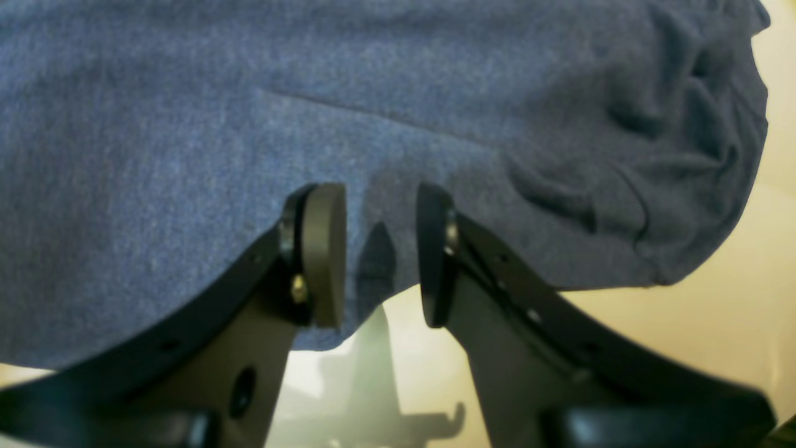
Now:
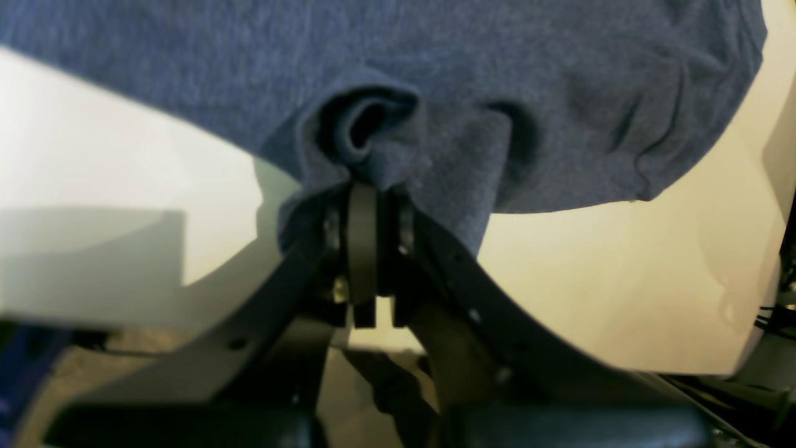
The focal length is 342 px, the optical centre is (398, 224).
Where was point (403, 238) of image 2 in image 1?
on the gripper
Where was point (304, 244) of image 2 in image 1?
on the gripper
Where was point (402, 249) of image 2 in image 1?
on the gripper
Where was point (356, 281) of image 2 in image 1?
on the gripper
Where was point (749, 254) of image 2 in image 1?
out of view
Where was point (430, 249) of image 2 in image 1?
on the gripper
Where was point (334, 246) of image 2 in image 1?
on the gripper
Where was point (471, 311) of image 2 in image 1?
on the gripper
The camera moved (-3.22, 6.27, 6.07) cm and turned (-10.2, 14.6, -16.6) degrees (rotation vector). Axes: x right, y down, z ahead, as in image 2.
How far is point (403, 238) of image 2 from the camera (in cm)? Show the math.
In image 1: it moves with the camera, so can't triangulate
Depth by eye ≈ 9.0 cm
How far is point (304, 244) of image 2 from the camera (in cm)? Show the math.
In image 1: it moves with the camera, so can't triangulate
Depth by eye ≈ 8.6 cm
